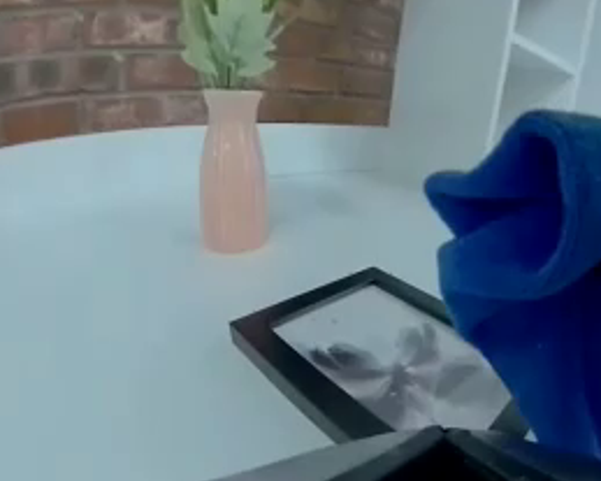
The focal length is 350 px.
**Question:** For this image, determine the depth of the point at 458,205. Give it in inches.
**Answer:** 4.2

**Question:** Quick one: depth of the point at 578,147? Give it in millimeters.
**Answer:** 55

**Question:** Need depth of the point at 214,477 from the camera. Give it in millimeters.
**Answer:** 126

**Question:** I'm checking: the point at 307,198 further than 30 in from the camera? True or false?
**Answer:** false

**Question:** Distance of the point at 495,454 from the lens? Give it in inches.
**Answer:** 2.9

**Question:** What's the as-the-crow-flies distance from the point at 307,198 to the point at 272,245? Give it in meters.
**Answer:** 0.153

